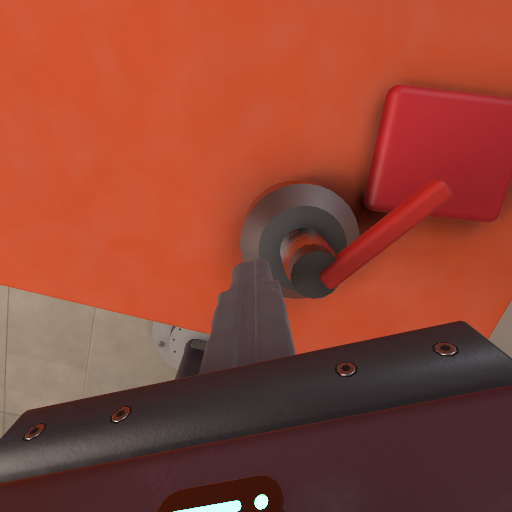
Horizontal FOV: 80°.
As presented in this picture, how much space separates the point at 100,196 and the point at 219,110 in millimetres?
130

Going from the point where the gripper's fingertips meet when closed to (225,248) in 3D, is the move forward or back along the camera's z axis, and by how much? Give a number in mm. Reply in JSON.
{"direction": "forward", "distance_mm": 108}

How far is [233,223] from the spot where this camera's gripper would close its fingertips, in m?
0.112

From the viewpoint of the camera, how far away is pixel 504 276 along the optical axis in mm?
306

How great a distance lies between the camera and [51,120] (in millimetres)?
256

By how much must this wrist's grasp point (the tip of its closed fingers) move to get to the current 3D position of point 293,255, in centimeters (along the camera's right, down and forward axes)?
(2.5, -1.4, 1.5)

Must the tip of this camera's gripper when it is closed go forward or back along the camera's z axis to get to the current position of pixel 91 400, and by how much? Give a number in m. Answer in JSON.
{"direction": "back", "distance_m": 0.110}

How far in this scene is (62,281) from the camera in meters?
0.302

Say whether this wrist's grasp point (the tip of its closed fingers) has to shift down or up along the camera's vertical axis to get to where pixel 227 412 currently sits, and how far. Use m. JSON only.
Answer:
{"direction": "down", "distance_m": 0.017}

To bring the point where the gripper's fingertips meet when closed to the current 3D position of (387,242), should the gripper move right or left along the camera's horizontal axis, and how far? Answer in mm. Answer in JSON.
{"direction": "right", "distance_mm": 78}

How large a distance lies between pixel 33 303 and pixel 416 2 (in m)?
1.314

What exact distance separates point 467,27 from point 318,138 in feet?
0.452

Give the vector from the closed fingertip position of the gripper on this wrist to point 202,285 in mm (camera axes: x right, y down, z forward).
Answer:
(-52, 15, 120)

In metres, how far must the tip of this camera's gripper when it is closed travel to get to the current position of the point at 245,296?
0.049

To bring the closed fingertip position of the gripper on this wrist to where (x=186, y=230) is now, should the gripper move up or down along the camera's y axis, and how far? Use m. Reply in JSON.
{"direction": "up", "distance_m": 0.038}

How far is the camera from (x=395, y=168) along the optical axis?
25.3 centimetres

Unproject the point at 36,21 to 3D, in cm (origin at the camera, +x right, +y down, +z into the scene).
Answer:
(-16.8, -17.9, 23.5)

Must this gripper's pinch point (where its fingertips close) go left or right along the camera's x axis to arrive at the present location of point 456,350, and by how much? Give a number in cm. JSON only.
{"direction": "right", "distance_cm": 4.2}

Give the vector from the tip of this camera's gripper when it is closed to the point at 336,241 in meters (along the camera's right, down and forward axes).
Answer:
(0.064, -0.025, 0.055)

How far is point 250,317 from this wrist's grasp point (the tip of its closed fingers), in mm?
68
